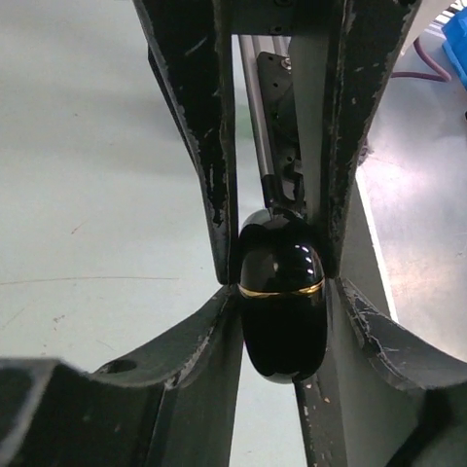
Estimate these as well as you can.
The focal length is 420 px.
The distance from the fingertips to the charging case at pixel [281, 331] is four centimetres.
